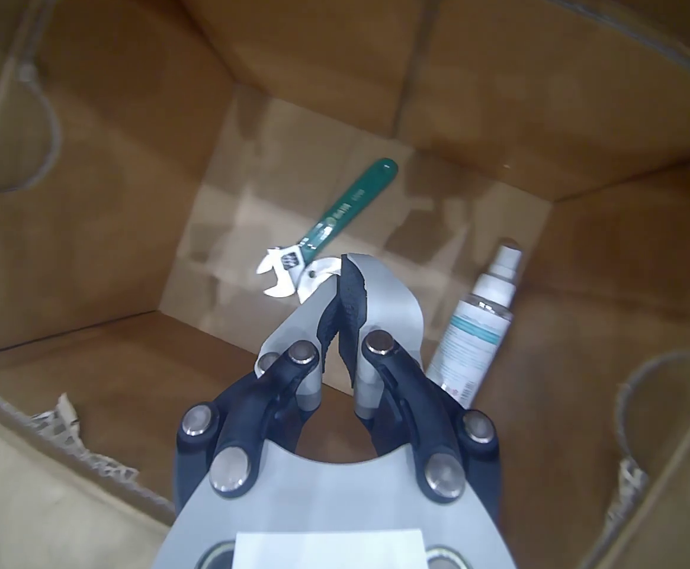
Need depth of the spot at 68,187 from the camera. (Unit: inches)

It's 5.7in away.

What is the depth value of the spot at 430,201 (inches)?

Somewhere near 9.5in.

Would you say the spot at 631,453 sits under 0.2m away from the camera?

Yes.

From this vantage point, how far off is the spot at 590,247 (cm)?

The depth is 16.9cm.

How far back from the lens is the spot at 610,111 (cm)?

Around 11.5cm.

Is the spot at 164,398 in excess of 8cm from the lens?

Yes.

